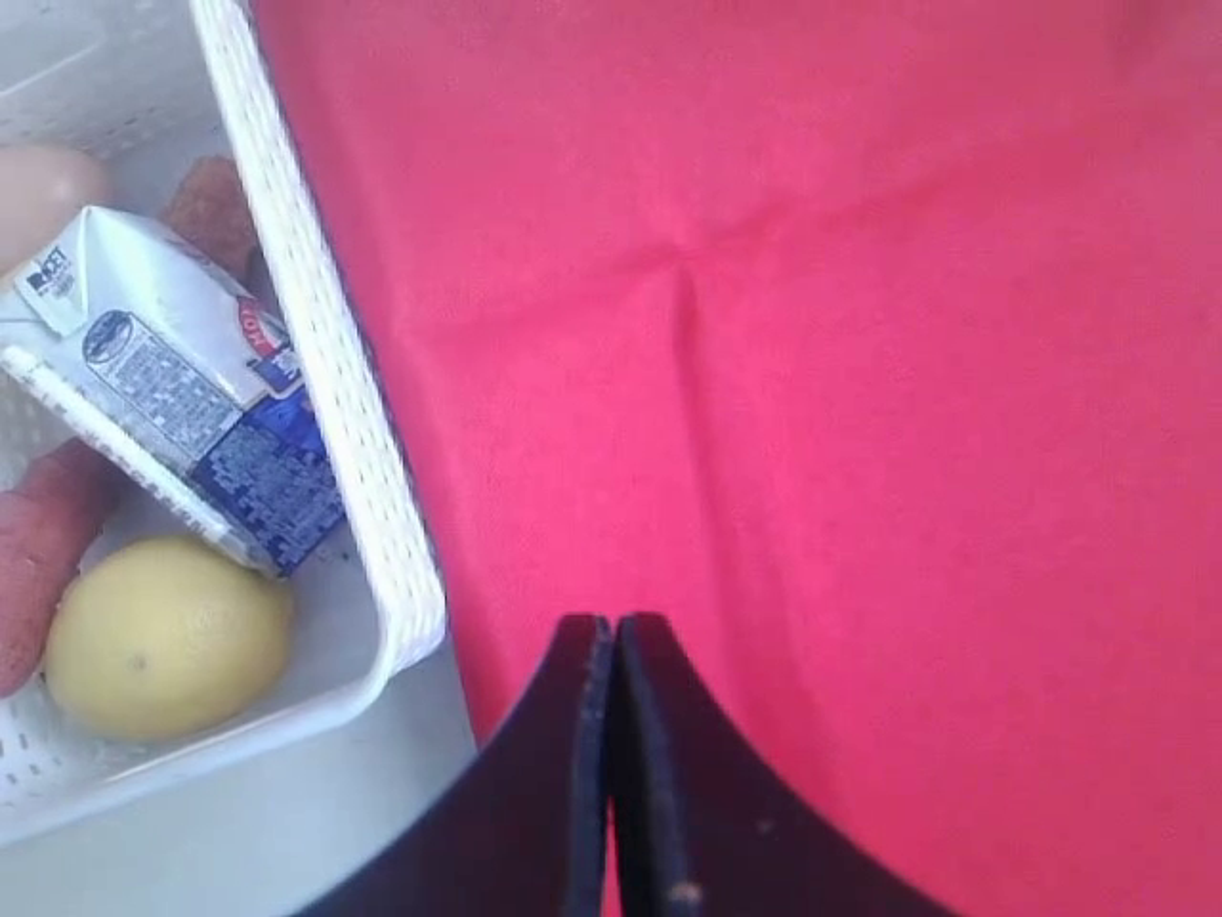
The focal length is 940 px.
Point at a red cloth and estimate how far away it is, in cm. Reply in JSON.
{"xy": [795, 323], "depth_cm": 27.3}
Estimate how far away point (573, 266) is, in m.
0.28
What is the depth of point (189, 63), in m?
0.30
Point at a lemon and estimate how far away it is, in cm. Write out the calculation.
Location: (167, 640)
Endpoints: (65, 596), (261, 694)
Size in pixels = √((261 − 65)² + (694 − 596)²) = 219 px
Physical size ≈ 5.8 cm
Distance from the camera = focal length × physical size ÷ size in pixels = 940 × 5.8 ÷ 219 = 24.9 cm
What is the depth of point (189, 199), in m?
0.30
